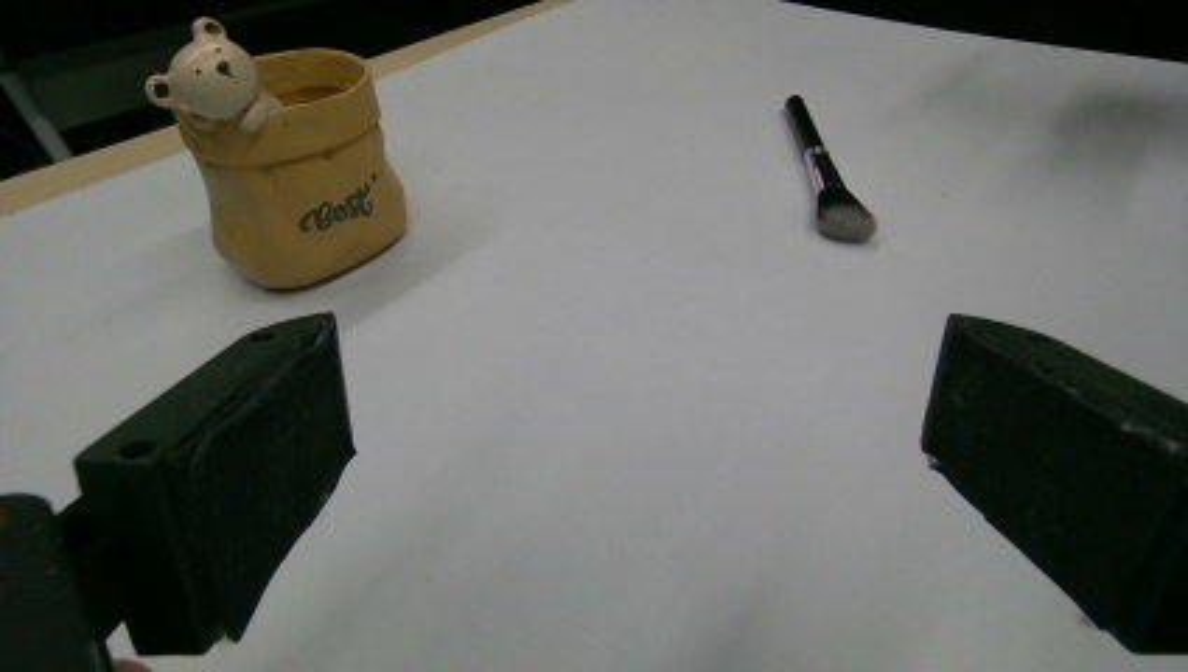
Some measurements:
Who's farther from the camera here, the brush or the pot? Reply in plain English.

Between the brush and the pot, the one lying at greater depth is the brush.

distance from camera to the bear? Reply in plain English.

The camera is separated from the bear by 20.0 cm.

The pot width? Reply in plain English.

Width-wise, the pot comes in at 7.4 cm.

